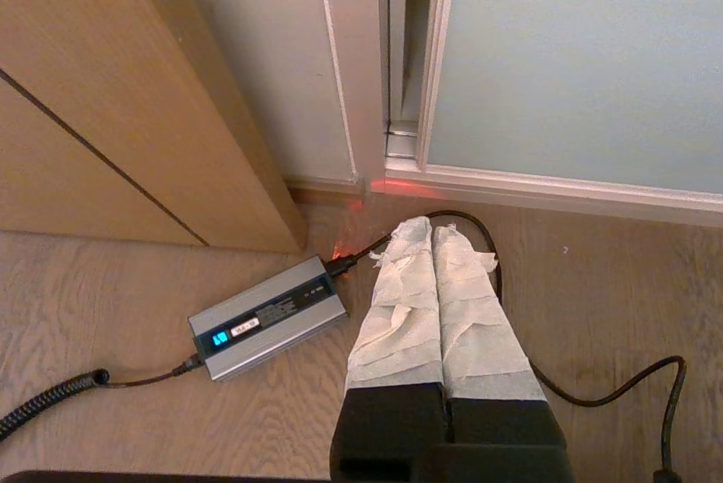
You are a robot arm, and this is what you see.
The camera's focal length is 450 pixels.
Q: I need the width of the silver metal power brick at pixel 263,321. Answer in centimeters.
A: 10.3 cm
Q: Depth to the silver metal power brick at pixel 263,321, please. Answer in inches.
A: 25.3 in
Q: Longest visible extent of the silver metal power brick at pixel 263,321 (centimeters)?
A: 20.9 cm
